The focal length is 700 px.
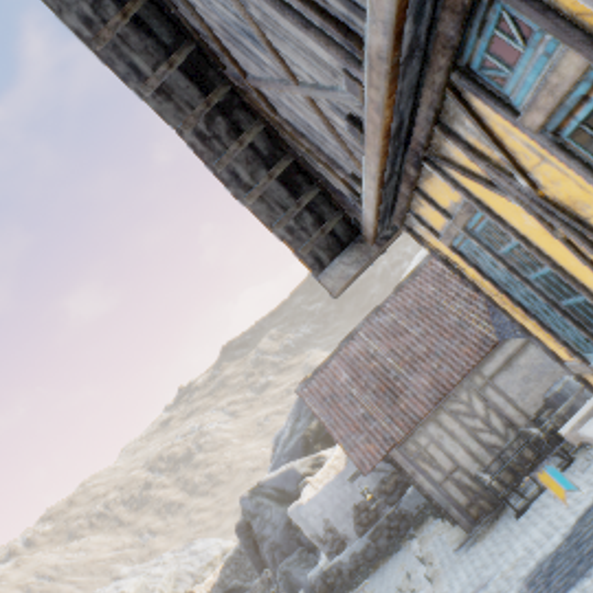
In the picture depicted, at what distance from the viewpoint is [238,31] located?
4230 mm

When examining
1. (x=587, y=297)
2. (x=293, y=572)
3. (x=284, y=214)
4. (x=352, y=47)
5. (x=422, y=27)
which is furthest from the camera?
(x=293, y=572)

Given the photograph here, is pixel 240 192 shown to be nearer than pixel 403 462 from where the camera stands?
Yes

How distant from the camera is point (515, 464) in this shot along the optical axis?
21046mm

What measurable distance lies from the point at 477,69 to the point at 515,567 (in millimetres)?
15846

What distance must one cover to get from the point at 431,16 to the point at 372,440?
1972 centimetres

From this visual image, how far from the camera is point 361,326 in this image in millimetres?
24432

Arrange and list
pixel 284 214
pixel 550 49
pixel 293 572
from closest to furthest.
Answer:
pixel 550 49 → pixel 284 214 → pixel 293 572

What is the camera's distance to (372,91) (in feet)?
10.3

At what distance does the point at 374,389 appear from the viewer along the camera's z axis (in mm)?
22627

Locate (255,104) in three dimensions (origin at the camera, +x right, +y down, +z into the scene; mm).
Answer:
(-358, -1622, 5743)

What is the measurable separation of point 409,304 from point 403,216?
1774 centimetres

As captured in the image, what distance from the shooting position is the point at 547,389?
20.9 m

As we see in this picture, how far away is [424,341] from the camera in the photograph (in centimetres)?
2261

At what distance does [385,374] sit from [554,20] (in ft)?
68.1

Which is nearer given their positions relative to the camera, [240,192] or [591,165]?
[591,165]

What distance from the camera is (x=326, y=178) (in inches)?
247

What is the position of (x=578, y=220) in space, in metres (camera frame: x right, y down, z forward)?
(1.29, -0.39, 3.57)

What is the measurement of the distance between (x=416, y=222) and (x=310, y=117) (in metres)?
1.96

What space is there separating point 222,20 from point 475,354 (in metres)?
18.2

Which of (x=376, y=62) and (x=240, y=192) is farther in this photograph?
(x=240, y=192)

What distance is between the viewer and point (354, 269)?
23.8 ft

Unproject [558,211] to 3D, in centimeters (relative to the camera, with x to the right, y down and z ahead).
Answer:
(122, -43, 361)
